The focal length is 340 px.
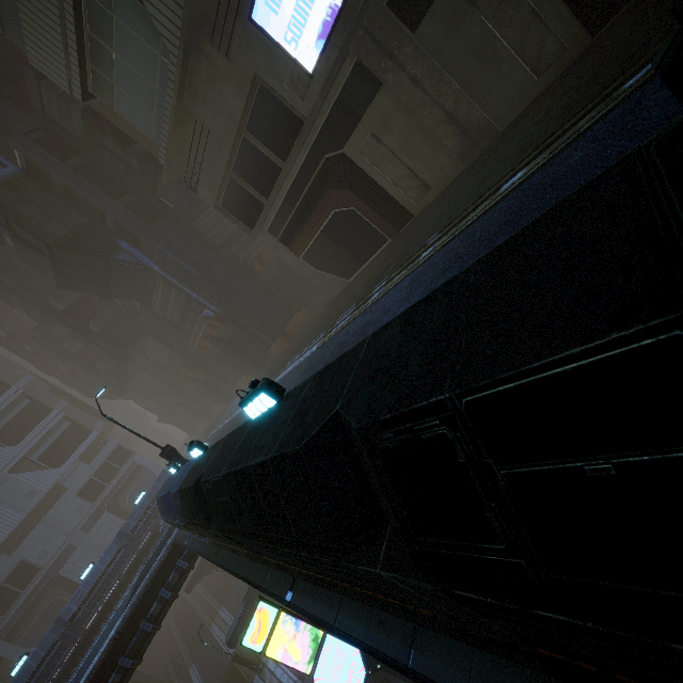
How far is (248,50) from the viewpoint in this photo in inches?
534

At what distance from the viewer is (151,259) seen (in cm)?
2680

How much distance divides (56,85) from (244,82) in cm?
1801

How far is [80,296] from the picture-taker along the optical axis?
113 ft

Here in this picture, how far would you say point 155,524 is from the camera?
97.6ft

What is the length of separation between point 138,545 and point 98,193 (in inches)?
1091

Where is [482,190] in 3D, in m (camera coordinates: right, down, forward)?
(4.15, -4.43, 10.02)

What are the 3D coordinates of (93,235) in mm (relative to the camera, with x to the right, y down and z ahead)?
(-18743, -8021, 25797)

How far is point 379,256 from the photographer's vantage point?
17.6 meters

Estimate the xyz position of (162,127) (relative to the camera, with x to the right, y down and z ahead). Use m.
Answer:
(-9.28, -11.11, 17.73)

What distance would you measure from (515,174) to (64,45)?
71.1 ft

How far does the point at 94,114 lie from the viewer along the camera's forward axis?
22.7m

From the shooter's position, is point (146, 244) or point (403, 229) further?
point (146, 244)

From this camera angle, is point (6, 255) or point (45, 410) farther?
point (45, 410)

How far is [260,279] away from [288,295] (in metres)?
2.57

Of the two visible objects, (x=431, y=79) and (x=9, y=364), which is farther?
(x=9, y=364)

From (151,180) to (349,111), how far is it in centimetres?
1790

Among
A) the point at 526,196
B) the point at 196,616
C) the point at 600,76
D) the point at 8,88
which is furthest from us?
the point at 196,616

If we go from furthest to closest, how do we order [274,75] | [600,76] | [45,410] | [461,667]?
[45,410], [274,75], [600,76], [461,667]

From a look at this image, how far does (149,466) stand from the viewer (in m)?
52.3

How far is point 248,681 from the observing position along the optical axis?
25781 millimetres

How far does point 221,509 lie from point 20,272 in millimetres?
40223

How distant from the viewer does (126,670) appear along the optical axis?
1551 centimetres
